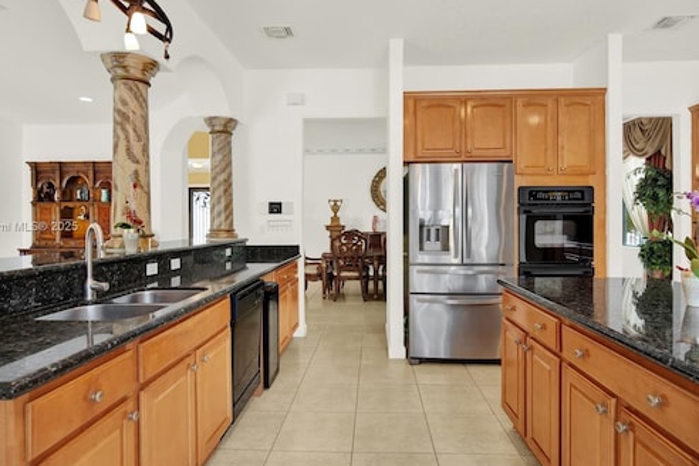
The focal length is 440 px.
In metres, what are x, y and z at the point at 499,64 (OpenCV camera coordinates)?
(1.48, -1.67, 4.35)

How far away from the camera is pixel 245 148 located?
4.54m

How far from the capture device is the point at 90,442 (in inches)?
46.6

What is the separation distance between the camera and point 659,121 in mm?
5324

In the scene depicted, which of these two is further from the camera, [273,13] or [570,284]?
[273,13]

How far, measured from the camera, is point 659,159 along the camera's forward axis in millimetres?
5494

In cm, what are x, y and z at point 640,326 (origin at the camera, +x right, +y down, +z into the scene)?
(89, 28, 135)

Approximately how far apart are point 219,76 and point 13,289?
8.75 feet

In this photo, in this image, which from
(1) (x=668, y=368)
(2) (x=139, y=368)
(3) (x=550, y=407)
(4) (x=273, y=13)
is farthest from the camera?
(4) (x=273, y=13)

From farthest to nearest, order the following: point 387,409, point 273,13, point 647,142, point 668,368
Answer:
1. point 647,142
2. point 273,13
3. point 387,409
4. point 668,368

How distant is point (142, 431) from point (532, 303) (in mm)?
1631

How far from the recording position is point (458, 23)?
3.46 meters

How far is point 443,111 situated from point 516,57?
1.07m

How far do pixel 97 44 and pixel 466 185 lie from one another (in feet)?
8.96

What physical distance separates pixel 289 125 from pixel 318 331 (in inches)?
85.3

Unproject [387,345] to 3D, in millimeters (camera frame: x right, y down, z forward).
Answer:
(351, 1046, 4123)

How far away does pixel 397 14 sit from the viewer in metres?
3.32

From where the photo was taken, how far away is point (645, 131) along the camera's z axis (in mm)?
5629

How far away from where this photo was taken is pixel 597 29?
3.57 metres

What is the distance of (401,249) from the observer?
12.7 ft

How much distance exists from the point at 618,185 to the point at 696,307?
8.04ft

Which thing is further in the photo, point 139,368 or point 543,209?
point 543,209

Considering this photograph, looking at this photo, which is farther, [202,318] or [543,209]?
[543,209]
